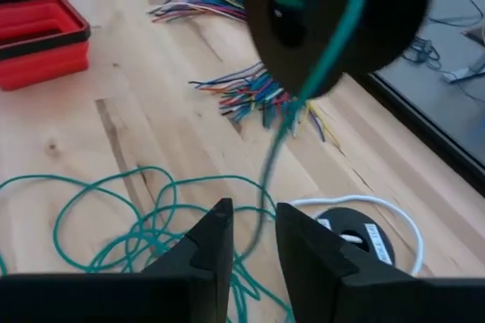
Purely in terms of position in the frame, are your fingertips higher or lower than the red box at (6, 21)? lower
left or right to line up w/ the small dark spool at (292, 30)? right
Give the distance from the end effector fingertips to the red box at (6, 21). 40.8 cm
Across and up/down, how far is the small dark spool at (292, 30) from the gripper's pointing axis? 1.5 cm to the right and 6.4 cm up
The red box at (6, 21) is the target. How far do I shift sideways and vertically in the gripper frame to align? 27.7 cm to the left and 9.3 cm up
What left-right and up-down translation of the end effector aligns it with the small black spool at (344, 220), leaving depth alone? 8.5 cm to the right and 7.3 cm down
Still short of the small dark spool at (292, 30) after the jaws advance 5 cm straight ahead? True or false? false
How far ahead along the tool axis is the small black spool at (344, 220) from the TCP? 11.3 cm
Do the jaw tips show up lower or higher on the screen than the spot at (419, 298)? higher
